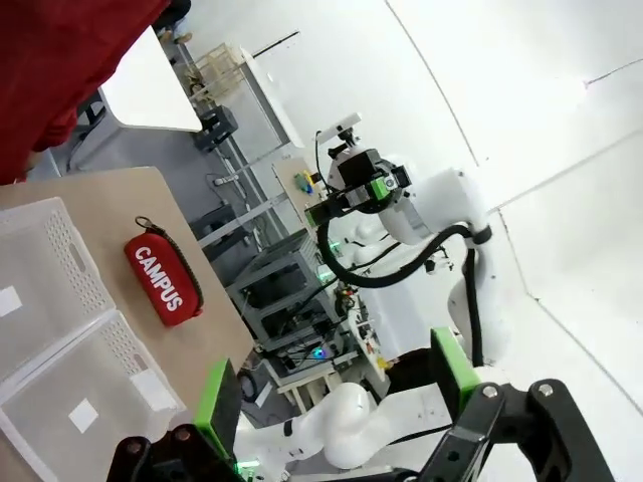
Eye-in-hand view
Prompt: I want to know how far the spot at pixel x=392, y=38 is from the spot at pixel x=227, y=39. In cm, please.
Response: Approx. 202.0 centimeters

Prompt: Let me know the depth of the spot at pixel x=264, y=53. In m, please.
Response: Approx. 3.899 meters

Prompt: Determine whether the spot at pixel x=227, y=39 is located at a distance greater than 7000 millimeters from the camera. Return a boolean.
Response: False

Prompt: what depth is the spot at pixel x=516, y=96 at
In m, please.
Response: Approx. 3.411 meters

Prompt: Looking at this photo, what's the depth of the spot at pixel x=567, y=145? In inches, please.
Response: Approx. 134.7 inches

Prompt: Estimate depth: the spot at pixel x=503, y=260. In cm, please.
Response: Approx. 400.3 centimeters

